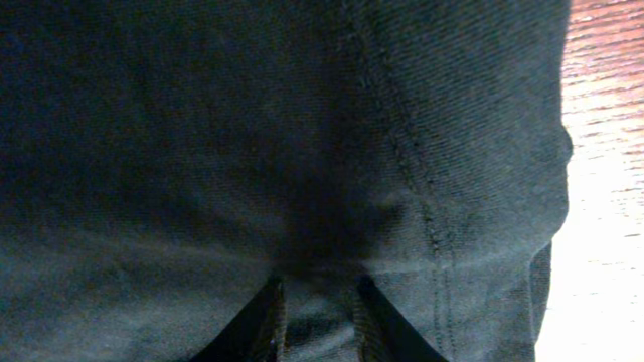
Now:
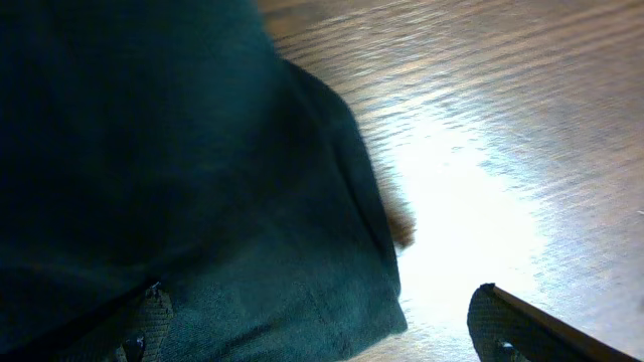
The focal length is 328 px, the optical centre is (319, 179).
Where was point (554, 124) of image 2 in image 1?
out of view
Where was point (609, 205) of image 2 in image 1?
out of view
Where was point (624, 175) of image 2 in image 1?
out of view
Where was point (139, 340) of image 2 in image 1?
on the gripper
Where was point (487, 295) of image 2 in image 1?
on the gripper
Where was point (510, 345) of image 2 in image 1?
on the gripper
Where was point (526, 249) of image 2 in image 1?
out of view
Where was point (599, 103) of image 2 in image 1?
out of view
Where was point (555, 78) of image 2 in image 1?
out of view
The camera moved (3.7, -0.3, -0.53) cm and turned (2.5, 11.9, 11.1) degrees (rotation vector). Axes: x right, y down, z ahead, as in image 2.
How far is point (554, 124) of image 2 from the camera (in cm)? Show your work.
Match in image 1: out of view, so can't triangulate
Estimated depth: about 10.4 cm
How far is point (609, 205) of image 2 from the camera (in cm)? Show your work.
Match in image 1: out of view, so can't triangulate
Estimated depth: about 12.3 cm
